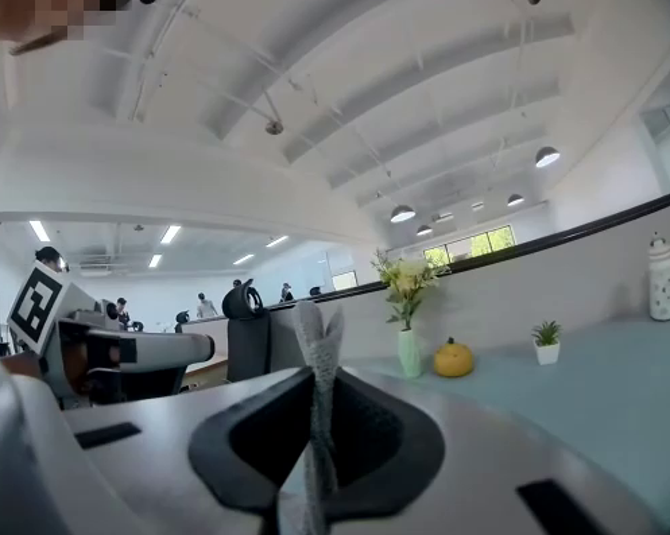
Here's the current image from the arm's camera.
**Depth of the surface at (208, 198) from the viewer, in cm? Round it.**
It's 217 cm away.

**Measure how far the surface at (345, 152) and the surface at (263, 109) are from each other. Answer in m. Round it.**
About 1.96 m apart.

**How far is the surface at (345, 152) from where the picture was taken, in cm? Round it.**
Somewhere near 372 cm.

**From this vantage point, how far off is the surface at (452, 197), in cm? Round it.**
Roughly 513 cm.

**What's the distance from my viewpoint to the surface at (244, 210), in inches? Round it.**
Roughly 102 in.

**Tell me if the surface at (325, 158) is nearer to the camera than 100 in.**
no

